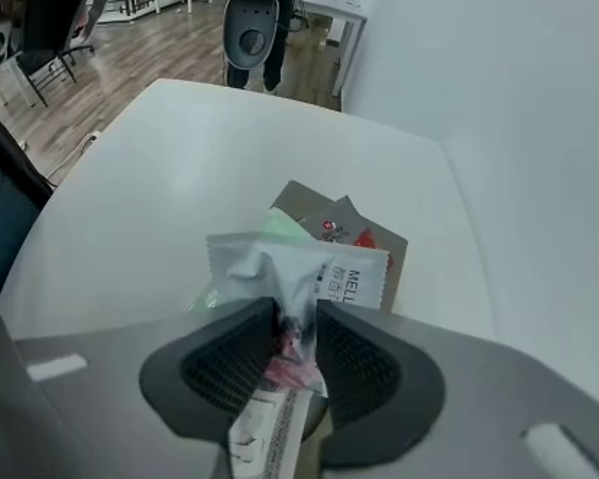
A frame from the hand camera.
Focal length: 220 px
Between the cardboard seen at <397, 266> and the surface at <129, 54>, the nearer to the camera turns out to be the cardboard seen at <397, 266>.
